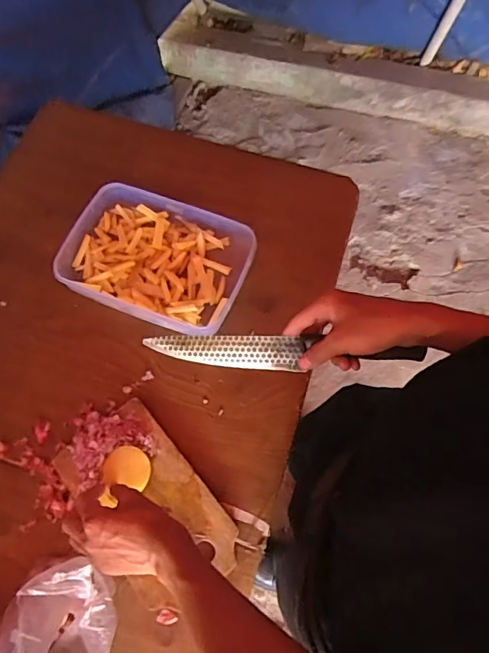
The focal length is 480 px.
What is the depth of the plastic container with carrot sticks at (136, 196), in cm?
74.0
